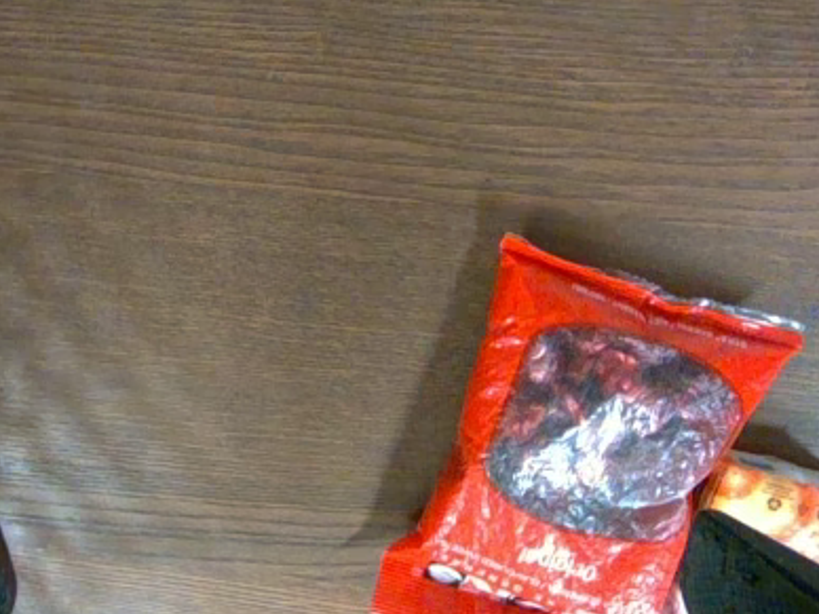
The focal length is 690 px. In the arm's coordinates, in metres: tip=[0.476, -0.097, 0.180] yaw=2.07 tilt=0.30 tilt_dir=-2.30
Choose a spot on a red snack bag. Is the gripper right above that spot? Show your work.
Red snack bag: at (625, 374)
Going straight down, the gripper lands at: (399, 314)
Error right in the picture ≈ 0.083 m
Error up in the picture ≈ -0.015 m
Picture right, in the arm's axes = (cos(yaw), sin(yaw)) = (cos(2.07), sin(2.07)) = (-0.479, 0.878)
Picture up, in the arm's axes = (-sin(yaw), cos(yaw)) = (-0.878, -0.479)
Move = error right * picture right + error up * picture up = 0.083 * (-0.479, 0.878) + (-0.015) * (-0.878, -0.479) = (-0.027, 0.080) m
New position = tip + move = (0.476, -0.097) + (-0.027, 0.080) = (0.449, -0.017) m
Distance to move = sqrt((-0.027)^2 + 0.080^2) = 0.084 m
Lined up (within 0.02 m)? 0.084 >= 0.02, so no
